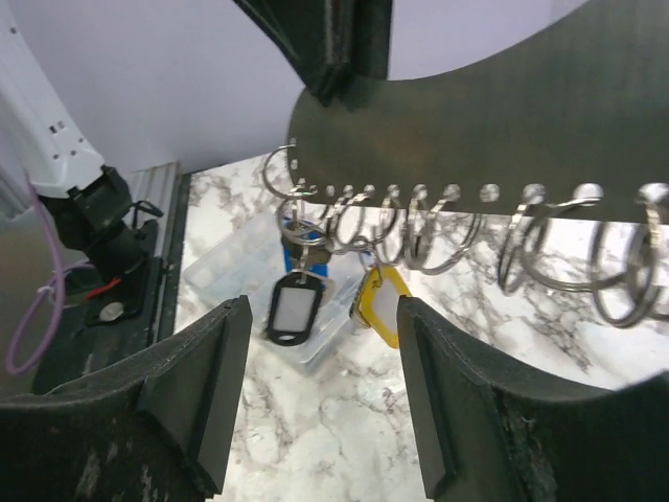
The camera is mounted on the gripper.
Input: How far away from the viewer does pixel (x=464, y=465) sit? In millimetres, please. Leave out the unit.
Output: 73
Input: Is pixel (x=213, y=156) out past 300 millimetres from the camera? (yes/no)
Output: Yes
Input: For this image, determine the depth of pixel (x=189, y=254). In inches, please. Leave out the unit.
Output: 22.4
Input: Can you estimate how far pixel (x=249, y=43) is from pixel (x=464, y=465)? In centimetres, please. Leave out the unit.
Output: 74.3
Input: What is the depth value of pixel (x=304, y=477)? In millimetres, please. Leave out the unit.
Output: 325
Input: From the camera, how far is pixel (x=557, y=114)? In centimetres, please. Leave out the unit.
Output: 7.7
